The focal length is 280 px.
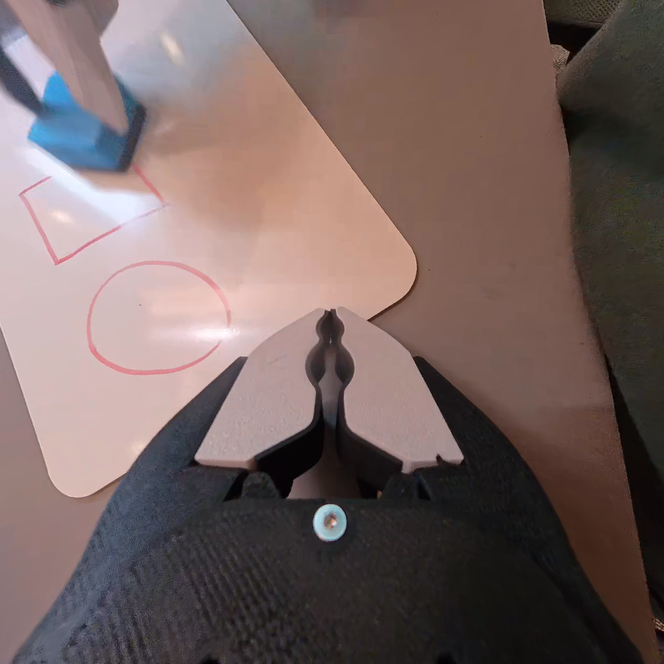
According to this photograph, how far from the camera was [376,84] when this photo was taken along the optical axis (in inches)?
6.66

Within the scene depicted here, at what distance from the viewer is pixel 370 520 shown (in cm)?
5.0

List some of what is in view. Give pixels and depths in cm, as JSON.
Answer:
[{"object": "white whiteboard", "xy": [273, 201], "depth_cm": 16.5}, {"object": "grey table", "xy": [467, 180], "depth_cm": 15.3}, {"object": "red square", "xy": [91, 219], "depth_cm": 17.7}, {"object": "red circle", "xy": [158, 318], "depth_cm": 16.1}]

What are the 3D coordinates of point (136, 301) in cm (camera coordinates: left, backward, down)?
(11.5, -16.4, -1.8)

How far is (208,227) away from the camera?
0.547 ft

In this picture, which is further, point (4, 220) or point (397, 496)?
point (4, 220)

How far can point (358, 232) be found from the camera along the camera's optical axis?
155 millimetres

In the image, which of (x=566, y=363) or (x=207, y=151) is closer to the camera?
(x=566, y=363)

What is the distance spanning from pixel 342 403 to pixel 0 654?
0.23 metres

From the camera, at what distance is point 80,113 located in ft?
0.53

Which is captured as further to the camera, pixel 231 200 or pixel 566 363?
pixel 231 200

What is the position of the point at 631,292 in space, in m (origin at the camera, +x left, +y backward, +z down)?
(-0.132, -0.123, -0.017)

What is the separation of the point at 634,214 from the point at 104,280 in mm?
277

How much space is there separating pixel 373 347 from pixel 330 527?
0.06 metres

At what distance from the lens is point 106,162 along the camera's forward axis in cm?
16.9

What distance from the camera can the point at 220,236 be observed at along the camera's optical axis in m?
0.17

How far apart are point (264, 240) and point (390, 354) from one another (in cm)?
10.6

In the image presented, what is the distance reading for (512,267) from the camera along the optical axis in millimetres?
143
